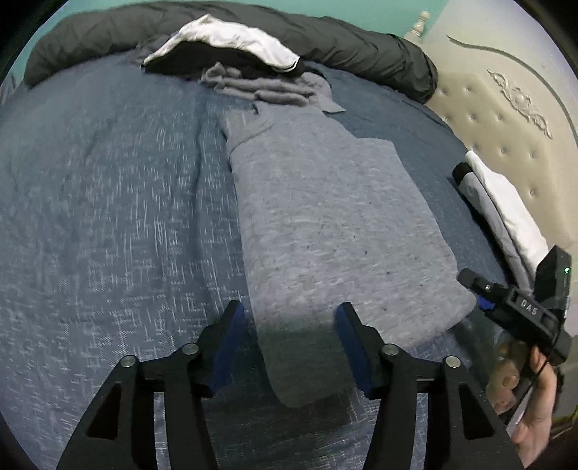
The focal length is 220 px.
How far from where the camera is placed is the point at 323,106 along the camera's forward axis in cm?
38.4

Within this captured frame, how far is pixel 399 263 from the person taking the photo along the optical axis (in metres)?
0.179

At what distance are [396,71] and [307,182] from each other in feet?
2.992

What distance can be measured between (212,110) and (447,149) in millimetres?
719

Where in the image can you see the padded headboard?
(506, 120)

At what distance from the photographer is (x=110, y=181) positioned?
164 millimetres

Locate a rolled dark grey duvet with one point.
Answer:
(362, 39)

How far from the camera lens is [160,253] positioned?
154mm

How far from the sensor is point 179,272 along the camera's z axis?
15.3 centimetres

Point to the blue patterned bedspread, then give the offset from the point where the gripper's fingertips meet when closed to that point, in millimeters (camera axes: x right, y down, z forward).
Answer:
[109, 217], offset (-160, -62, 19)

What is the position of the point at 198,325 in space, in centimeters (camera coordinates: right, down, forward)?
(-6.4, 5.4, 14.2)

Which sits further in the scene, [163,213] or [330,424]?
[163,213]

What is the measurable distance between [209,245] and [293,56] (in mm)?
493

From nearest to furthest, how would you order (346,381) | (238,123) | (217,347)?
(217,347) < (346,381) < (238,123)

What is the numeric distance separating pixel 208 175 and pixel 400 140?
1.504 feet

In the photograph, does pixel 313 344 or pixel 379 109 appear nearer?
pixel 313 344

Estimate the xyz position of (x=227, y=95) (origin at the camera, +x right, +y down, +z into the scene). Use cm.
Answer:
(-10.9, -26.7, 31.5)

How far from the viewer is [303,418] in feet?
0.438

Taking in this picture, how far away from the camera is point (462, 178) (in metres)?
0.394

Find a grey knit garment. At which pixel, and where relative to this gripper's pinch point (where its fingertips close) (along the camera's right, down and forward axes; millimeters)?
[326,217], offset (28, -59, 43)

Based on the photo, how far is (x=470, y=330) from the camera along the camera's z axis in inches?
8.77
